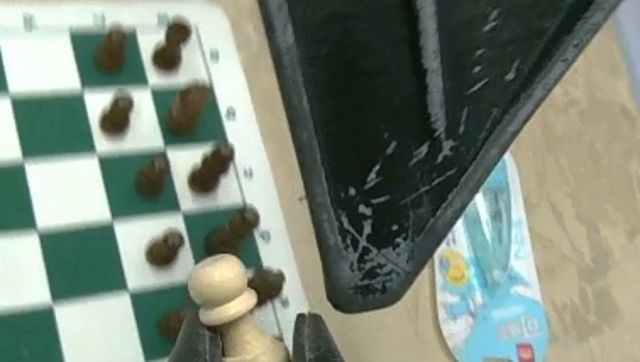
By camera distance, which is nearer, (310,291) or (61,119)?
(61,119)

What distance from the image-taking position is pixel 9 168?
351 millimetres

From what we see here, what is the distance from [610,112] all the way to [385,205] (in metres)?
0.490

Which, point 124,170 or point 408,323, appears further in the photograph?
point 408,323

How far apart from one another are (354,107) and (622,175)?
47.4 cm

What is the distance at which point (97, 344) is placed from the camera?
336 millimetres

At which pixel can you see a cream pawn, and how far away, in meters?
(237, 334), 0.124 meters

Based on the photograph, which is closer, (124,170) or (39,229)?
(39,229)

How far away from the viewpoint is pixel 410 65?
0.121 metres

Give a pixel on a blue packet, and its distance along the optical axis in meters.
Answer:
[488,285], 0.448 meters

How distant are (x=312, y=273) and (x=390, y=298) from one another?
0.272 m

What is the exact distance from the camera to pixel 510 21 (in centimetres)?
11.9

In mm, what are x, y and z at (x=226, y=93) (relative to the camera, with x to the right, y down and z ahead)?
(-54, -49, 423)

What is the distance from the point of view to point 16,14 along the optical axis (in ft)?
1.268

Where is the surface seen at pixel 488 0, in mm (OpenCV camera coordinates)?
(25, -27, 118)

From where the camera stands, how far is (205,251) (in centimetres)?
38.0

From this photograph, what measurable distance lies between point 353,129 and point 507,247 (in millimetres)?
350

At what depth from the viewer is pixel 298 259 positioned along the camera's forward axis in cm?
40.3

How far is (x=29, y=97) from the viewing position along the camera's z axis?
0.371 m
